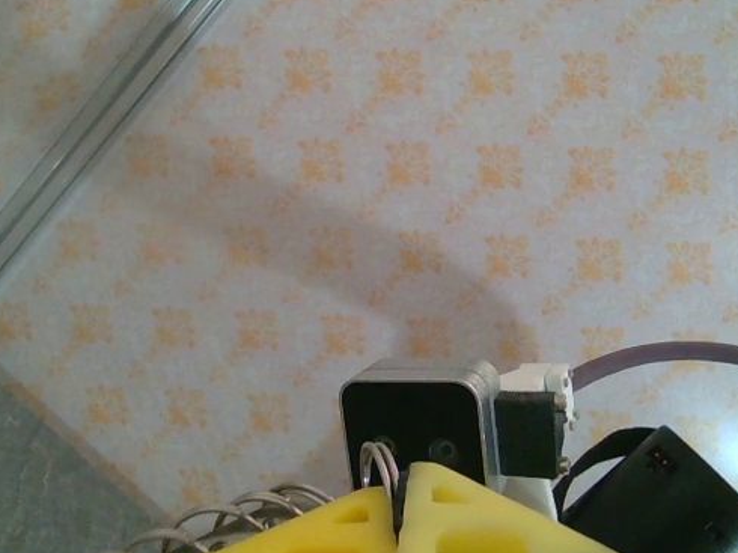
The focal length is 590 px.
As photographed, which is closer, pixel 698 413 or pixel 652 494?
pixel 652 494

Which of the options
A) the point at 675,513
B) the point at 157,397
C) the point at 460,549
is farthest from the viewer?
the point at 157,397

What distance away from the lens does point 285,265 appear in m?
0.647

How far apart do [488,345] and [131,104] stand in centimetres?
45.4

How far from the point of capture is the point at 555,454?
15.8 cm

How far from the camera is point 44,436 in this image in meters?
0.627

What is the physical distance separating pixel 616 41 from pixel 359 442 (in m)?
0.561

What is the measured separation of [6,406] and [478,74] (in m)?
0.594

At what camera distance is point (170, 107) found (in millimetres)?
636

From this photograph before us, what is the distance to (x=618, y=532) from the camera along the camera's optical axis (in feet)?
0.686

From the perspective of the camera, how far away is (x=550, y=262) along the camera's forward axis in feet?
2.034

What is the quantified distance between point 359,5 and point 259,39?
109mm

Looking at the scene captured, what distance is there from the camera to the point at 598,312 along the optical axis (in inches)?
24.46

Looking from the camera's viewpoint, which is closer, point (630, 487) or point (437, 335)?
point (630, 487)

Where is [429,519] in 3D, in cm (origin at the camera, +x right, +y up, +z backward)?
(0.8, -3.0, -7.2)

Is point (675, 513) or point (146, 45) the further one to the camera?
point (146, 45)

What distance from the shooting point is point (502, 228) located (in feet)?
2.036

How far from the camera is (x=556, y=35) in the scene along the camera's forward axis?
0.590 meters

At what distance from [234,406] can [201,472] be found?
0.090m

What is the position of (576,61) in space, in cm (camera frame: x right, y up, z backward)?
(21.0, 21.8, -59.1)

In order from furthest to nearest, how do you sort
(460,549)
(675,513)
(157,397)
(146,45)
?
(157,397), (146,45), (675,513), (460,549)

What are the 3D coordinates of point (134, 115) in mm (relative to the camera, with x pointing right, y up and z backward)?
(-248, 171, -637)
